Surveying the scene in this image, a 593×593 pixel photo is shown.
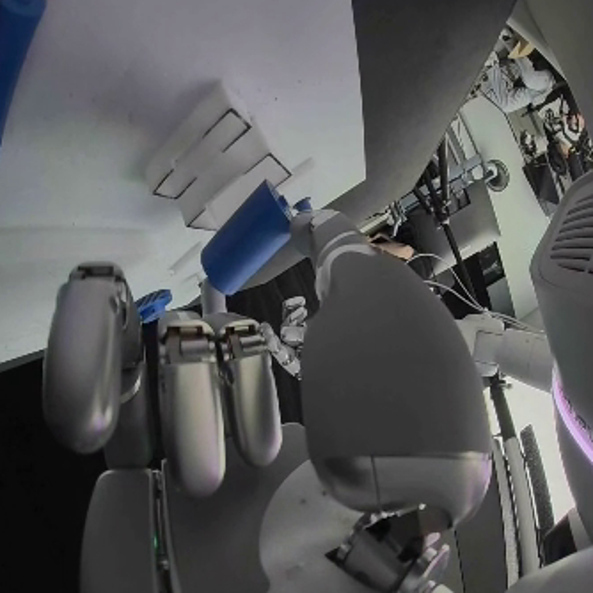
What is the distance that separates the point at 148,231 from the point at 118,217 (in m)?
0.035

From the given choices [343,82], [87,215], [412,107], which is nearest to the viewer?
[87,215]

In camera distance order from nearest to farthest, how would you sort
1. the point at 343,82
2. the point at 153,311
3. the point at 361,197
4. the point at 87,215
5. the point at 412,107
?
the point at 87,215
the point at 343,82
the point at 412,107
the point at 153,311
the point at 361,197

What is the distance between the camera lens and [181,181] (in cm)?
10.9

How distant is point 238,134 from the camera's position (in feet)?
0.333

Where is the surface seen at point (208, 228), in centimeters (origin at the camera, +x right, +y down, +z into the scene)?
(-6.1, -3.8, 15.5)

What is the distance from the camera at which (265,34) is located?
7.3cm

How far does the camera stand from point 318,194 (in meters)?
0.272

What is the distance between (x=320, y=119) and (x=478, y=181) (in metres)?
1.606

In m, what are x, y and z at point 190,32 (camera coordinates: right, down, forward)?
(-0.036, -0.073, 0.057)

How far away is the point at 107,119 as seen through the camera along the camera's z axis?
64 millimetres

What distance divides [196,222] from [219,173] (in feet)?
0.114

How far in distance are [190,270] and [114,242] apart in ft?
0.468

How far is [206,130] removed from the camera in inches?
3.50

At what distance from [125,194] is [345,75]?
0.138 metres

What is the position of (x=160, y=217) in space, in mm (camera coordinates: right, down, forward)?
(-95, -44, 147)

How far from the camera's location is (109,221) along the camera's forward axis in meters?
0.114

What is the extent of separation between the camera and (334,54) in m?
0.097

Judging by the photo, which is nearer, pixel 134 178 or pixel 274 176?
pixel 134 178

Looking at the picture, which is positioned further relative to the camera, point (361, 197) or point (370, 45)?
point (361, 197)

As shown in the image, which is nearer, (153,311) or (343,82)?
(343,82)

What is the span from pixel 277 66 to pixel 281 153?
70mm

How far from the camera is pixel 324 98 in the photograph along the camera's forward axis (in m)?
0.127
